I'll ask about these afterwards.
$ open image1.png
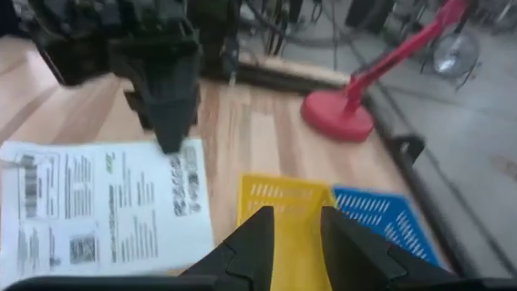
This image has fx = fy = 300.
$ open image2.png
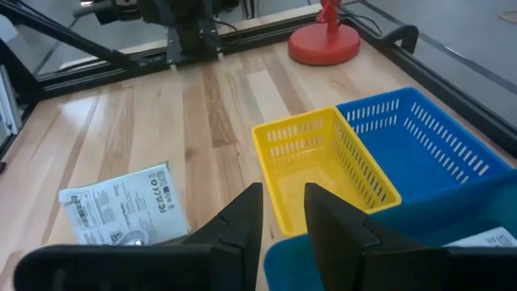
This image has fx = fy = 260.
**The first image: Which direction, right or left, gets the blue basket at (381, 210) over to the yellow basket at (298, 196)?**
left

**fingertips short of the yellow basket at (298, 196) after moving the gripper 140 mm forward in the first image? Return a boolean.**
True

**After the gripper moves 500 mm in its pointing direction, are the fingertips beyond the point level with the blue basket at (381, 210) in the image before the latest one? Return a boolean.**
True

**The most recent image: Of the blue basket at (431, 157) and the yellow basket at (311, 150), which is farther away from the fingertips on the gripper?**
blue basket

